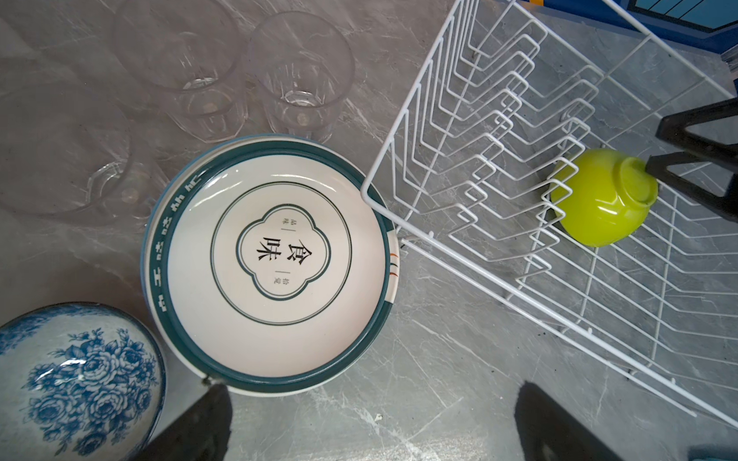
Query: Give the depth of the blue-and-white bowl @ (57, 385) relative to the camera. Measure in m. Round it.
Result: approx. 0.23 m
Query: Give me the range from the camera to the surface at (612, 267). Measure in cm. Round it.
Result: approx. 38 cm
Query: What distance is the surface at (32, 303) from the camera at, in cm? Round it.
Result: approx. 24 cm
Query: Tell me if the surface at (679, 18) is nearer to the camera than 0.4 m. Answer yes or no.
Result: no
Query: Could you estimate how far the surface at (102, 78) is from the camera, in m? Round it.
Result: approx. 0.29 m
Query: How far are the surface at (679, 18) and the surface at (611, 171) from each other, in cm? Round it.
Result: approx. 46 cm
